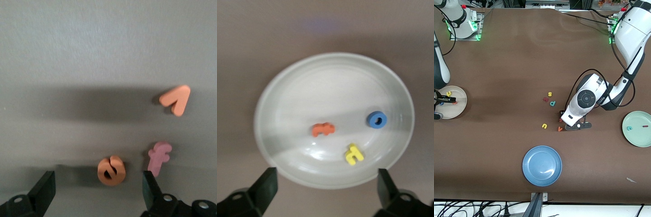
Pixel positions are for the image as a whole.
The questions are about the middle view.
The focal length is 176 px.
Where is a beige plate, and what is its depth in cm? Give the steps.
Pixel: (285, 95)
Endpoints: (254, 121), (414, 121)
Span in the image = 414 - 254 = 160 px
Physical span ~ 19.6 cm
Distance = focal length * physical span / span in the image = 176 * 19.6 / 160 = 21.6 cm
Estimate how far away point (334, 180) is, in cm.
27.2
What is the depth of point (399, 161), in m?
0.29
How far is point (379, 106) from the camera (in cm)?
23.3
